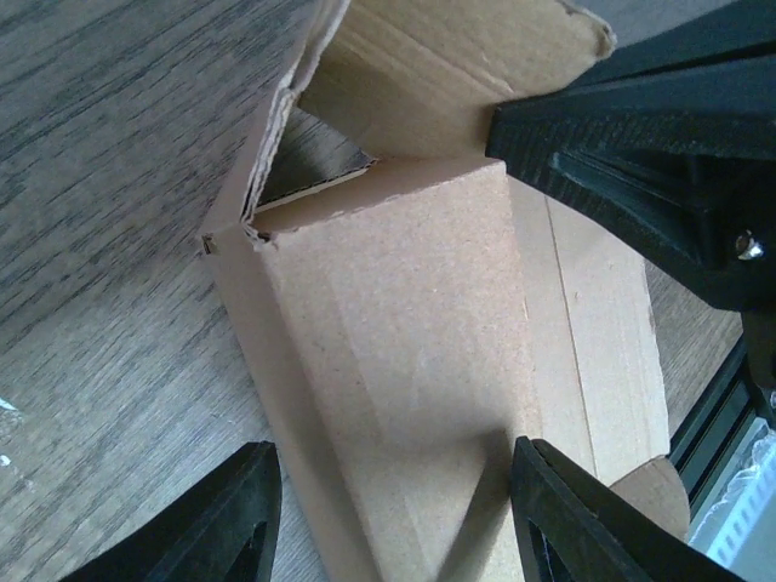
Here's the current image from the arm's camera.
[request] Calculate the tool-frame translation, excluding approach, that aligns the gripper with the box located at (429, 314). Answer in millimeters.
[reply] right 5, then up 36
